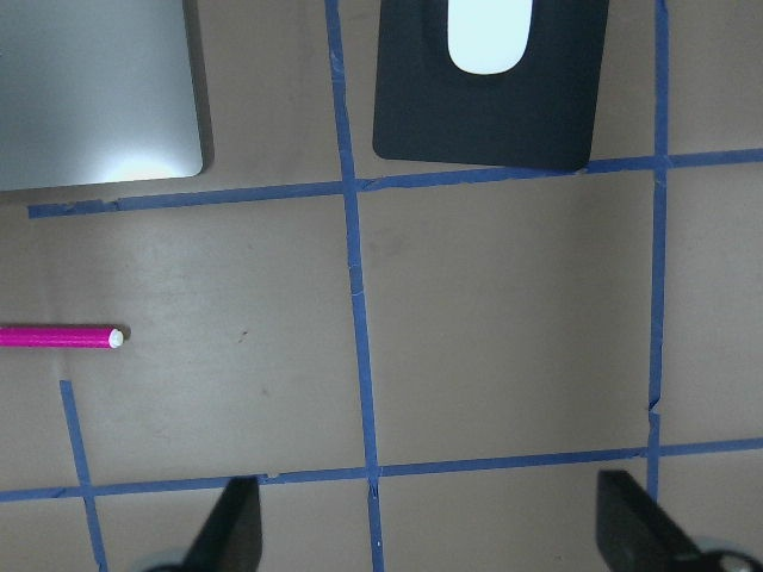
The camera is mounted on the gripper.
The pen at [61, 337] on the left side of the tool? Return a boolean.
true
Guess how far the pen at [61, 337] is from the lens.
43.3 cm
